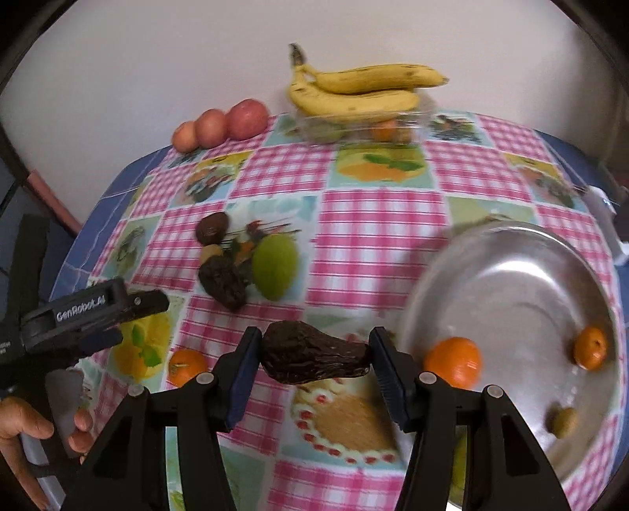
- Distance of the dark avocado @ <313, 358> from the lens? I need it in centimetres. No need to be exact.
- 10 centimetres
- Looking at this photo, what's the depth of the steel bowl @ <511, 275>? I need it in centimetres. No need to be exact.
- 16 centimetres
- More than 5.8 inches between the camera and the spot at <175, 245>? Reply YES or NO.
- YES
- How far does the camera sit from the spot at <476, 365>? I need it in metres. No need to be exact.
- 0.11 metres
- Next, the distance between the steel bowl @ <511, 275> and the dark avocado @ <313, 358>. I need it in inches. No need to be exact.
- 7 inches
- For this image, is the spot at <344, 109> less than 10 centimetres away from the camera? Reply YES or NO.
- NO
